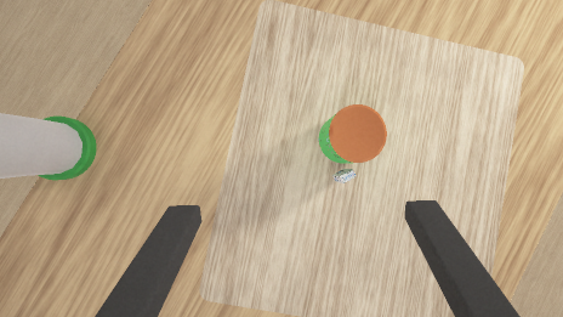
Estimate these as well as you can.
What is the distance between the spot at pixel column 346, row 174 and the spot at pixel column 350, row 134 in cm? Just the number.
7

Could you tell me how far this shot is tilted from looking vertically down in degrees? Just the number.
2

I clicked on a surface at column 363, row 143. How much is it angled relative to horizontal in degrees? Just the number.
0

